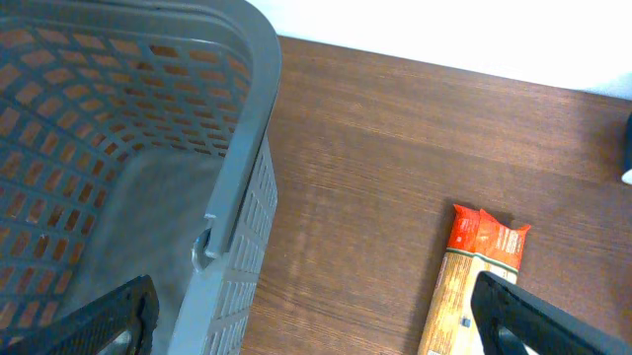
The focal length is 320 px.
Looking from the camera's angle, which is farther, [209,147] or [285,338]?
[209,147]

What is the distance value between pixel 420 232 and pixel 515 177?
0.533 ft

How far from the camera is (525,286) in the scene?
40.3 cm

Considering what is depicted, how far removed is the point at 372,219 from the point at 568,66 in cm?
36.5

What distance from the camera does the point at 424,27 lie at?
0.476 m

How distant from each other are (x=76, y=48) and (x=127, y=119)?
13.5 cm

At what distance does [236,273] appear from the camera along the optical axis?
255 mm

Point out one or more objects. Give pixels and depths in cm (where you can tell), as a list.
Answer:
- pasta packet [453,291]: 38.2 cm
- grey mesh basket [247,117]

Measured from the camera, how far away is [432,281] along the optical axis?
41.3cm

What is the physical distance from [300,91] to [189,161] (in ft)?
0.684

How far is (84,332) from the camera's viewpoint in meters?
0.068

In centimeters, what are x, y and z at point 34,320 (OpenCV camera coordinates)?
(-32.2, 16.2, 36.0)

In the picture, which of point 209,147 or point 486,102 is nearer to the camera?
point 209,147

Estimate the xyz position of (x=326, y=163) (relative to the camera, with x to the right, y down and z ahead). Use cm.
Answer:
(1.3, -2.3, 48.2)

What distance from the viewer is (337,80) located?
0.531 m

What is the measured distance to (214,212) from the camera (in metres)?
0.169

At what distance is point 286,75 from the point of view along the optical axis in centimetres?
54.2

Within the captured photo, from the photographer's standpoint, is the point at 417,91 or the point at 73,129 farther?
the point at 417,91
